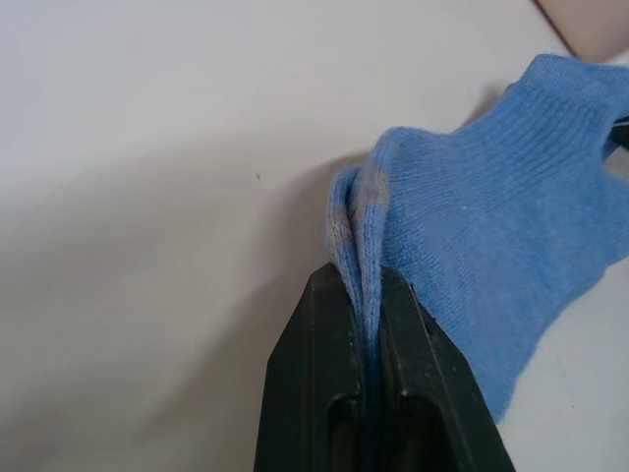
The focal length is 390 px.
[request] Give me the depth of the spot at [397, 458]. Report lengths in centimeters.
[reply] about 6.1 cm
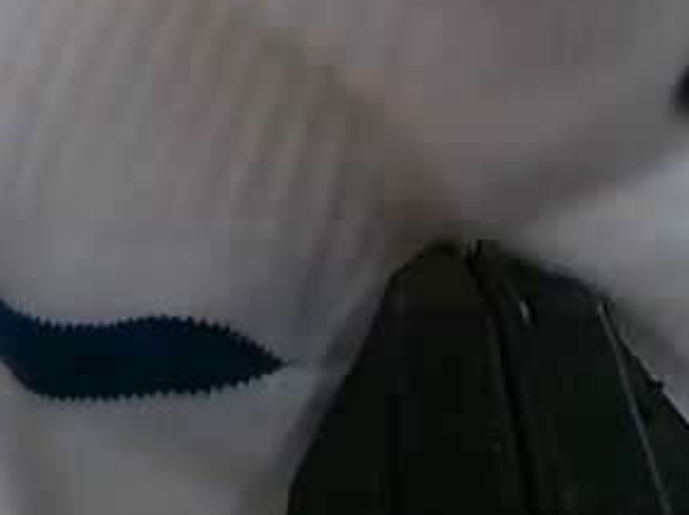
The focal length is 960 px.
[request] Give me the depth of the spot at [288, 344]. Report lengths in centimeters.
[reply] about 8.5 cm
